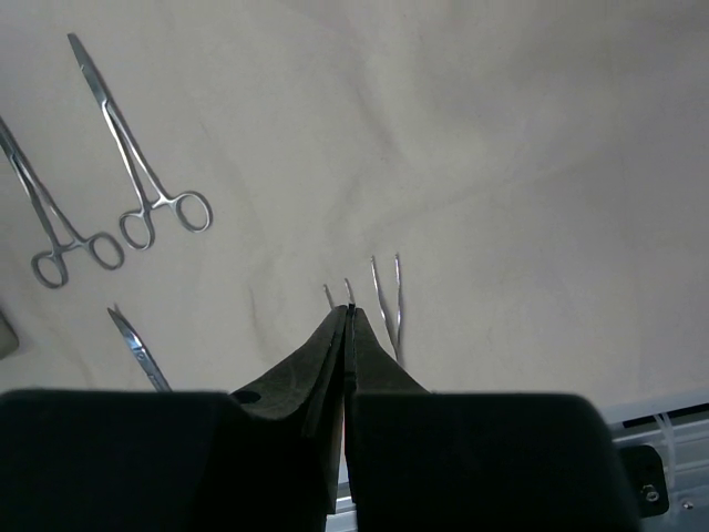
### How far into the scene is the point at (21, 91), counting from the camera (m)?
About 0.280 meters from the camera.

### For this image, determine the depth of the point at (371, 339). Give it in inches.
About 4.4 inches.

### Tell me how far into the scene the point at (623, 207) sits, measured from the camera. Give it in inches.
11.0 inches.

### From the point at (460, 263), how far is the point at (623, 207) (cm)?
10.9 centimeters or so.

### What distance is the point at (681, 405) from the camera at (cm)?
Roughly 33.1 centimeters.

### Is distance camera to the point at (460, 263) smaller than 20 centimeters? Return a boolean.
False

